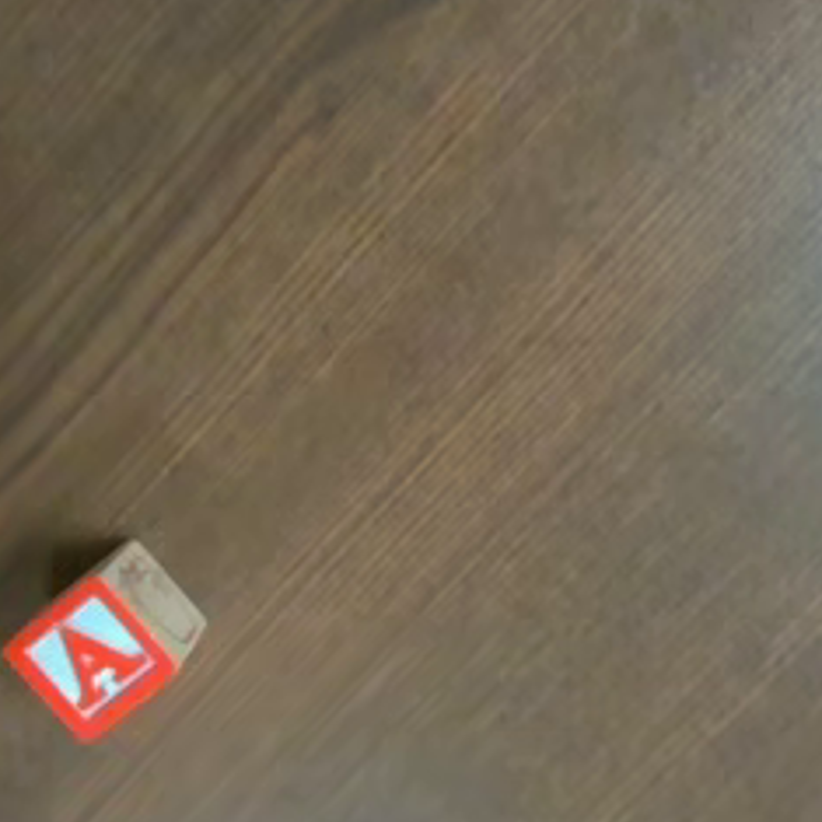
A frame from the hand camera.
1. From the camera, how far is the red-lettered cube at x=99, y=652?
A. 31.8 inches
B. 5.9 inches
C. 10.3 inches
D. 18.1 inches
C
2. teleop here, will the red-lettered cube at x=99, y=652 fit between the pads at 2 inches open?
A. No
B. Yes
B
